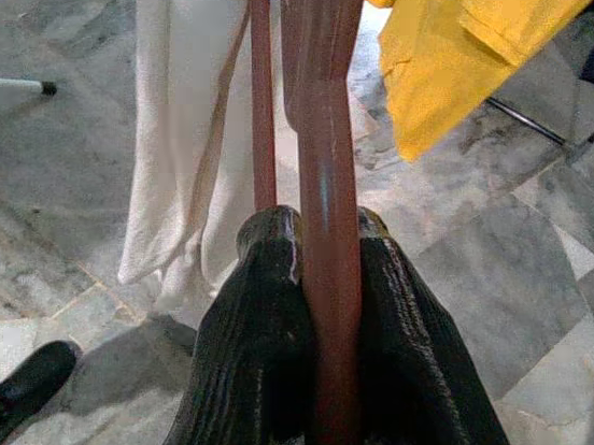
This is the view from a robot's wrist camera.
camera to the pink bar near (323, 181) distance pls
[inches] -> Roughly 2.6 inches from the viewpoint.
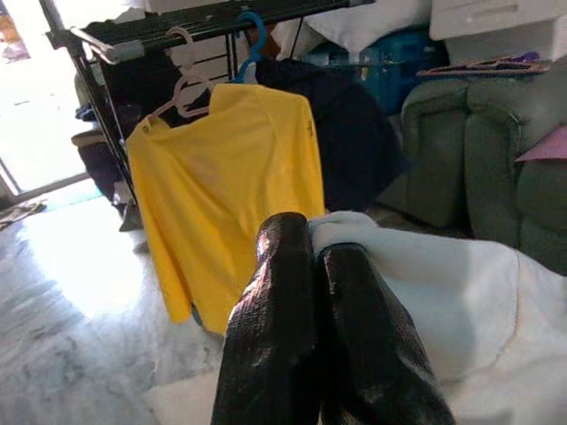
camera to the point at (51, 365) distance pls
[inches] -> Roughly 42.3 inches from the viewpoint.
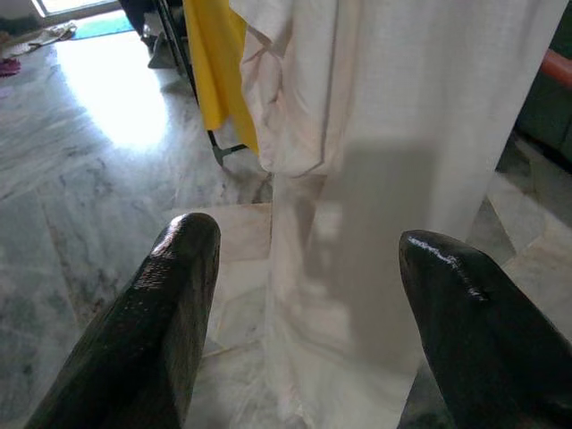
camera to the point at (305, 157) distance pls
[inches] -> Roughly 9.0 inches from the viewpoint.
